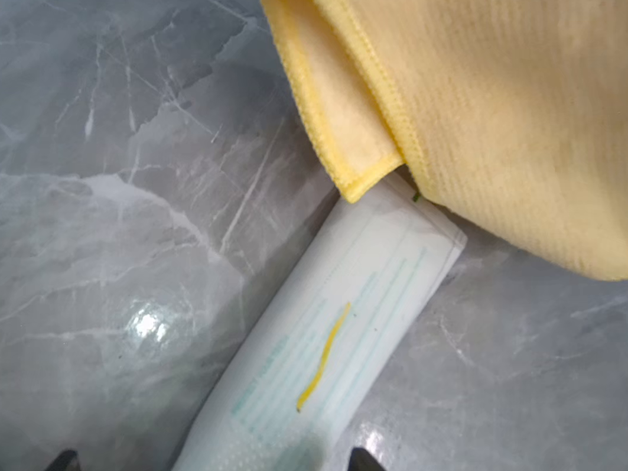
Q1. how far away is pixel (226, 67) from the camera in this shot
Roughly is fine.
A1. 17 centimeters

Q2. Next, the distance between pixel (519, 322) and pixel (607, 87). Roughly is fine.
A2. 9 centimeters

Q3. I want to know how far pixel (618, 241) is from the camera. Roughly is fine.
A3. 14 centimeters

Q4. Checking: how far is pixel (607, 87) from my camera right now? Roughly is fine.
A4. 11 centimeters

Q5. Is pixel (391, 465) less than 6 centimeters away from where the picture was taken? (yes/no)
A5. No

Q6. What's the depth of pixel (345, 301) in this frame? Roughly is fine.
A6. 12 centimeters

